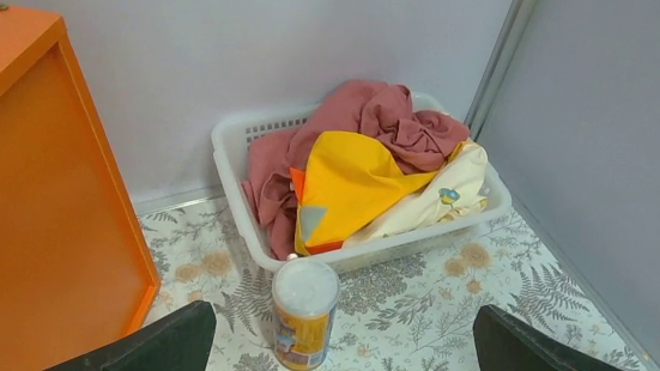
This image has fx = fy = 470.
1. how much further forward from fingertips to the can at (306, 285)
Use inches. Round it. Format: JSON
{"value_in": 7}
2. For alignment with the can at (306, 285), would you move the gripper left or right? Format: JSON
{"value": "left"}
